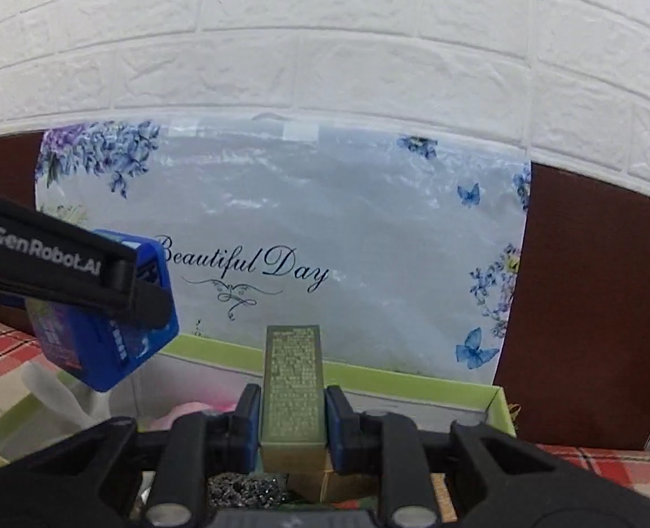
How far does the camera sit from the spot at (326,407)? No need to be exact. 12 cm
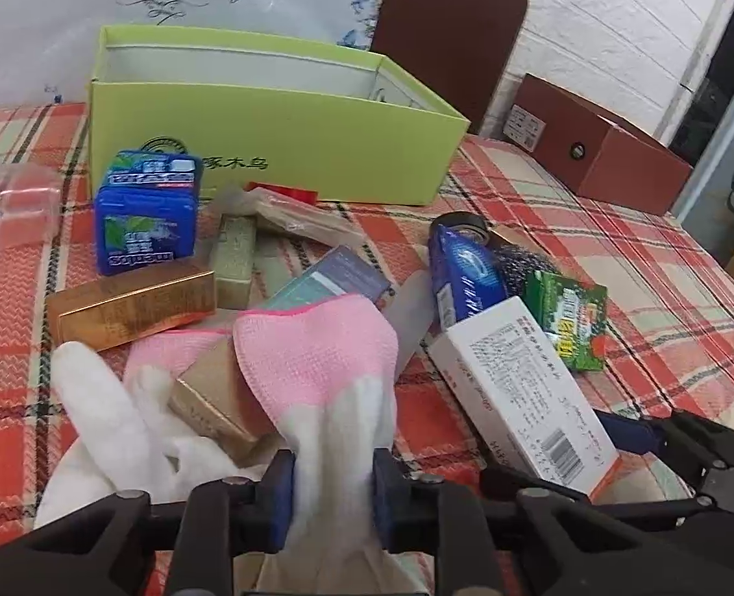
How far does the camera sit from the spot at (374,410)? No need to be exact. 15 cm
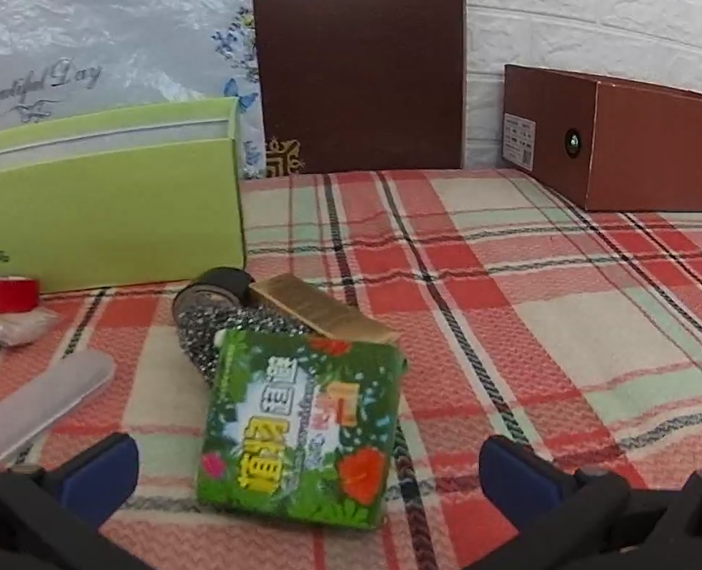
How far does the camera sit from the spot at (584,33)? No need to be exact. 52 cm
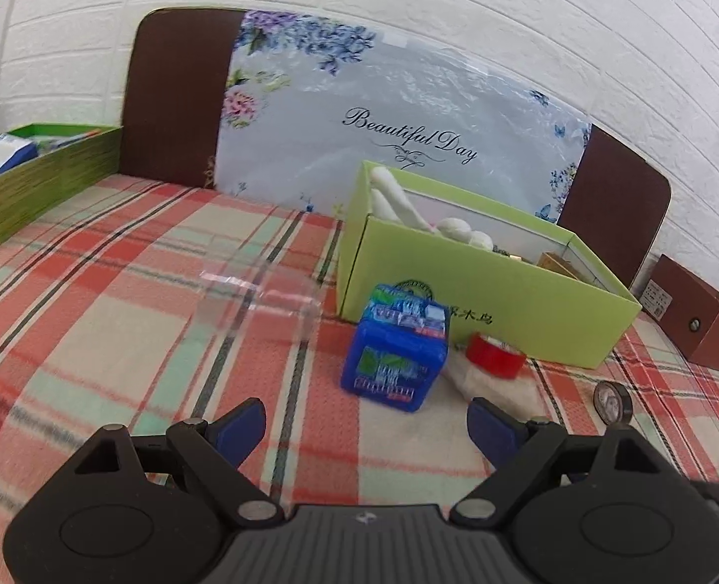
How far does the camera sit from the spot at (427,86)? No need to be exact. 40 cm
